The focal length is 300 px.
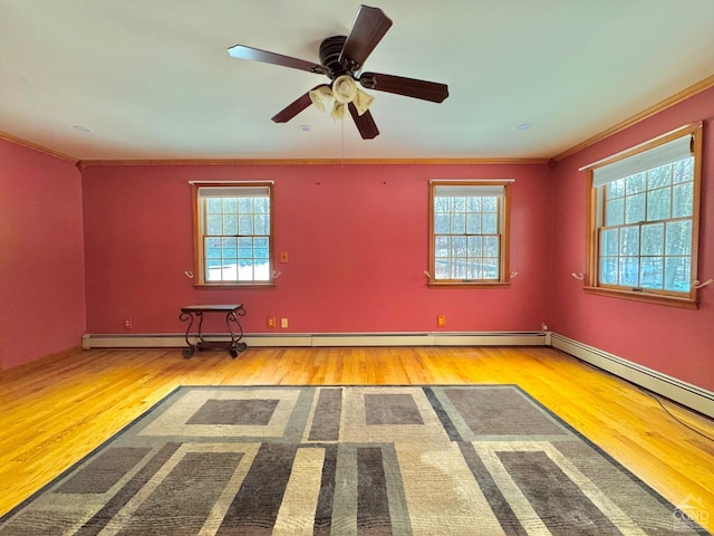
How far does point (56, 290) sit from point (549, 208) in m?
6.29

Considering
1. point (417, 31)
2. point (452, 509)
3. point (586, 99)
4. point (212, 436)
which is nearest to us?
point (452, 509)

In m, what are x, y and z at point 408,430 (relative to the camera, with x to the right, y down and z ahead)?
(0.36, 1.11, 2.04)

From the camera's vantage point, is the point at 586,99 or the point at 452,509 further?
the point at 586,99

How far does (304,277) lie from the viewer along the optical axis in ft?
13.1

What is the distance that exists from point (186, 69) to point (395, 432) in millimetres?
2832

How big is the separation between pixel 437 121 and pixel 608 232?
87.6 inches

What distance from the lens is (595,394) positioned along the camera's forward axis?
2.59 meters

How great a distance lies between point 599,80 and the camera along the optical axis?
2.16m

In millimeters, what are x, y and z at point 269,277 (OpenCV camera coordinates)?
(-1181, 128, 4016)

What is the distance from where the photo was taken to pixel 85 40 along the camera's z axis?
1734 millimetres

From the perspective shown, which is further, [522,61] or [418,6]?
[522,61]

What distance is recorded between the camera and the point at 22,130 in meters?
2.93

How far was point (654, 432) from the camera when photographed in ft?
6.61

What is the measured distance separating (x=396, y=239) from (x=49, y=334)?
432 cm

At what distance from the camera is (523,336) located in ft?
13.1

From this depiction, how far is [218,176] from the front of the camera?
395 centimetres

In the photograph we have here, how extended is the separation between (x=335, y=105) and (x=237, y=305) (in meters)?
2.79

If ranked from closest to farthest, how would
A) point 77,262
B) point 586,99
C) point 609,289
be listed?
1. point 586,99
2. point 609,289
3. point 77,262

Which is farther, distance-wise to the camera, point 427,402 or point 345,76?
point 427,402

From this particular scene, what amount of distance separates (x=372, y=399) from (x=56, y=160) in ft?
15.0

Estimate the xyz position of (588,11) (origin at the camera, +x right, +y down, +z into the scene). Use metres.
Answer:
(1.21, -1.34, 1.56)

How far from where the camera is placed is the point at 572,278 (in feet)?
11.9
